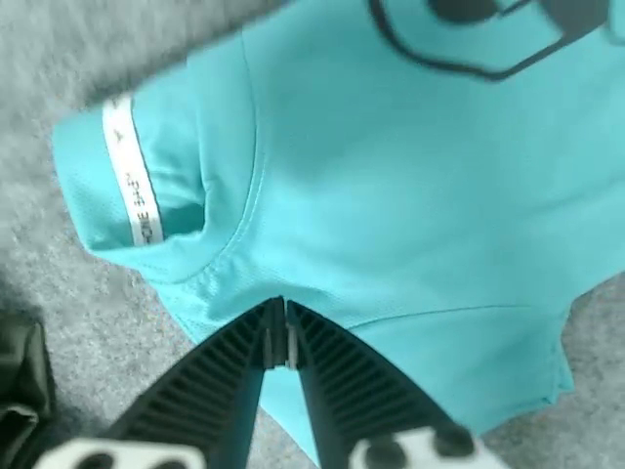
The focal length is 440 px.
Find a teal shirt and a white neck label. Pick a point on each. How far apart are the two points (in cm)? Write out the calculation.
Teal shirt: at (410, 175), depth ≈ 15.7 cm
White neck label: at (132, 171), depth ≈ 15.5 cm
Difference across the image ≈ 9.8 cm
Depth difference = 15.7 − 15.5 = 0.2 cm
Total distance = √(difference across the image² + depth difference²) = √(9.8² + 0.2²) = 9.8 cm
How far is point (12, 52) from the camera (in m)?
0.161
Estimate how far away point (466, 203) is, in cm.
16.2
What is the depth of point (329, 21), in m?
0.151
